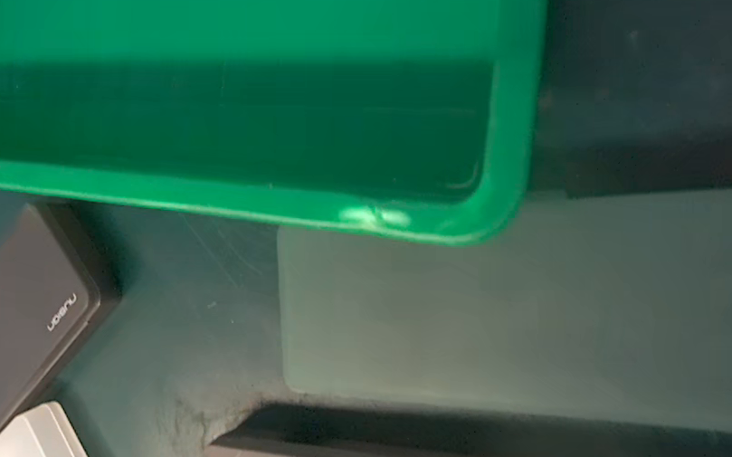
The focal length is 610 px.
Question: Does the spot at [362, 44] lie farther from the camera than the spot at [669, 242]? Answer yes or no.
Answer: Yes

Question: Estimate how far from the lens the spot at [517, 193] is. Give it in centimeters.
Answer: 18.4 cm

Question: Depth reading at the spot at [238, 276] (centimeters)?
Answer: 28.6 cm

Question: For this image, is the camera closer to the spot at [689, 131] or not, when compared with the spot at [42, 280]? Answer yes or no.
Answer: Yes

